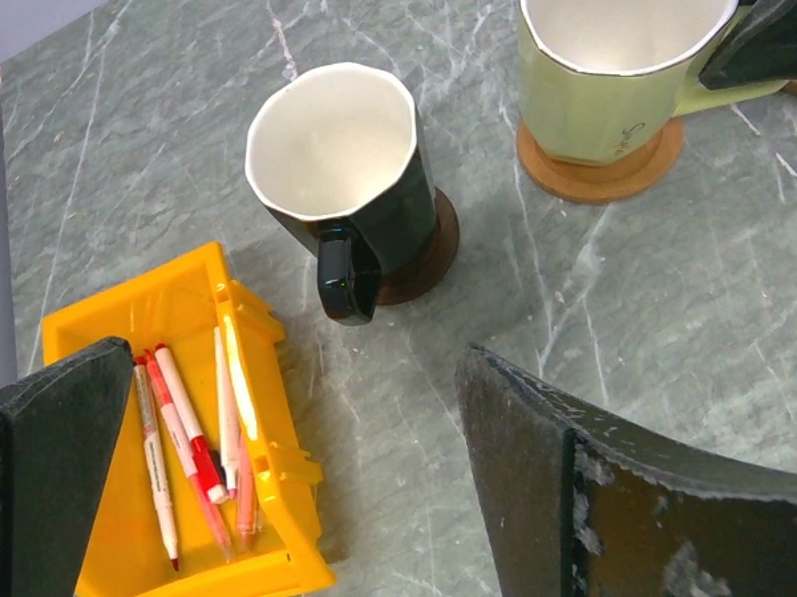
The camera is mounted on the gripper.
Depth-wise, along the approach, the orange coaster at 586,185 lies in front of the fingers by 173 millimeters.
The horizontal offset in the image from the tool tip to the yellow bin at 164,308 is 85 millimeters to the left.
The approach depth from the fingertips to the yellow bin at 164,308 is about 124 millimeters.
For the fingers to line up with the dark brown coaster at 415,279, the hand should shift 66 millimeters to the right.
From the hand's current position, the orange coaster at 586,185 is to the right.
